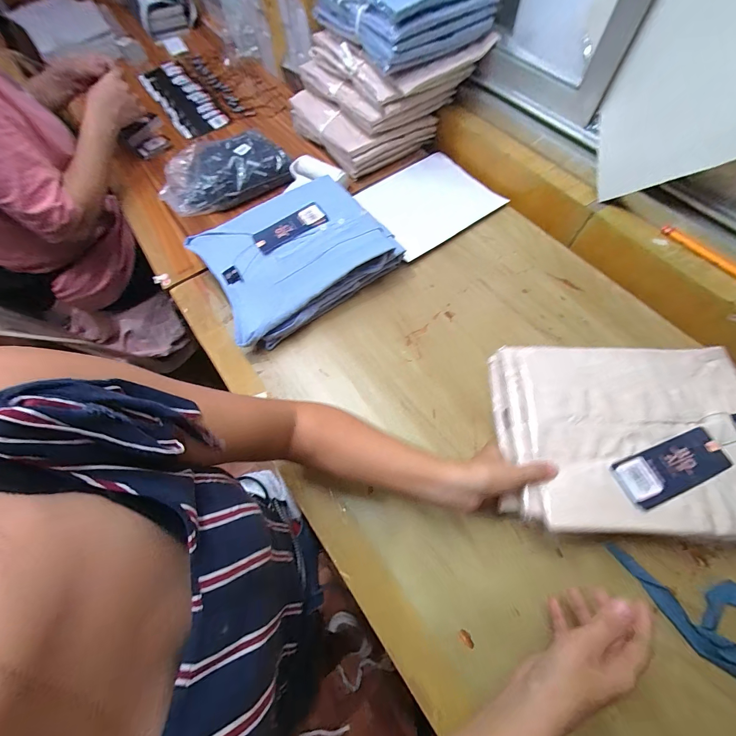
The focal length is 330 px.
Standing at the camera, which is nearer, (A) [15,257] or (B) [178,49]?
(A) [15,257]

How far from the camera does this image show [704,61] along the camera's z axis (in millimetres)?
390

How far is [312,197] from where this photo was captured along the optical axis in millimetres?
541

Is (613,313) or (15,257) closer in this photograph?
(613,313)

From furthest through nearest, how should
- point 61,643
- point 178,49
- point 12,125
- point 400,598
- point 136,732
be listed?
point 178,49 → point 12,125 → point 400,598 → point 136,732 → point 61,643

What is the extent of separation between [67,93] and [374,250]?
0.86m

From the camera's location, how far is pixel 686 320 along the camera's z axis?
492 mm

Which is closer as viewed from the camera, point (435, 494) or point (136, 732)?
point (136, 732)

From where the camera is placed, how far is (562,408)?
14.72 inches

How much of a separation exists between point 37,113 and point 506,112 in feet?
2.77

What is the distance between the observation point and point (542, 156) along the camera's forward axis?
0.59 metres

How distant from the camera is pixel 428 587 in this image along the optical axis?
1.218 ft

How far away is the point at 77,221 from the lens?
60.3 cm

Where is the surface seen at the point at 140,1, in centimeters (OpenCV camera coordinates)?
(-67.1, -107.9, 96.0)

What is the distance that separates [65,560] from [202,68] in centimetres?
127.3

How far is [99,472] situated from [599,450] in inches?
16.95

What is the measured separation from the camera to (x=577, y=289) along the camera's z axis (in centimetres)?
54.6

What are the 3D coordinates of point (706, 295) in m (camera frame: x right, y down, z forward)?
(0.486, -0.104, 0.467)

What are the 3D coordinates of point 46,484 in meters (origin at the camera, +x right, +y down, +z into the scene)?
(-0.152, 0.055, 0.154)

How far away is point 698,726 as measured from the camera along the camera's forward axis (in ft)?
1.04

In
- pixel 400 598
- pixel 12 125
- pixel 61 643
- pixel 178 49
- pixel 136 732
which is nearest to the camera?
pixel 61 643

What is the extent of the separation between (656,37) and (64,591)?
78.4 centimetres

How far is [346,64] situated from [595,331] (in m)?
0.65
